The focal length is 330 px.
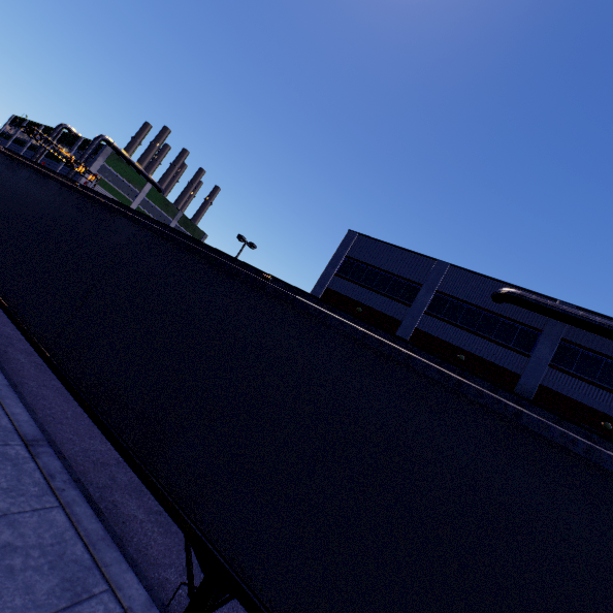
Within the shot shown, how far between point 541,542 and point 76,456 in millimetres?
6419

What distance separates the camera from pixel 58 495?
4.15 metres

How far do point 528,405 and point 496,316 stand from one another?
2285 cm

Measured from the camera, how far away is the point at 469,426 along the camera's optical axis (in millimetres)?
2901

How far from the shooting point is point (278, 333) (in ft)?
12.7

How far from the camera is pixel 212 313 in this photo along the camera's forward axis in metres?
4.34

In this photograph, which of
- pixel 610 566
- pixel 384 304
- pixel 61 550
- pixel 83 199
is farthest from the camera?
pixel 384 304

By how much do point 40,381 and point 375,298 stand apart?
22388 mm

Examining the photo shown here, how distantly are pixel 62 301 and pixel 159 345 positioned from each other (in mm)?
2521

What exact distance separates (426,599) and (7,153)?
1275 centimetres

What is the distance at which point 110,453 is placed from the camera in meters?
6.15

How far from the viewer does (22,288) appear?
616cm

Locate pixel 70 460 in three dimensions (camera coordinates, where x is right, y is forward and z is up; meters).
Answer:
(-3.85, 5.33, -2.52)

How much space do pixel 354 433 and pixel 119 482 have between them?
465cm

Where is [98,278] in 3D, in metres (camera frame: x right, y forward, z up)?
(-3.49, 5.45, 0.47)

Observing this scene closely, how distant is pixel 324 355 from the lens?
3.59 m

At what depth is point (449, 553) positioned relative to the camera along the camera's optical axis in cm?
264

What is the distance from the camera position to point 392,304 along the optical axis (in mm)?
25654

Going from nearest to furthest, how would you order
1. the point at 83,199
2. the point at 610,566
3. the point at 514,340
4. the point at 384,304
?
the point at 610,566 → the point at 83,199 → the point at 514,340 → the point at 384,304

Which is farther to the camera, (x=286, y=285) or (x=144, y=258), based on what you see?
(x=144, y=258)

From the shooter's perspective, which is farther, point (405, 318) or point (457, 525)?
point (405, 318)

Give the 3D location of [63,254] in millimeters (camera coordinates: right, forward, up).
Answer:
(-4558, 6083, 976)

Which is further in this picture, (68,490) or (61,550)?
(68,490)
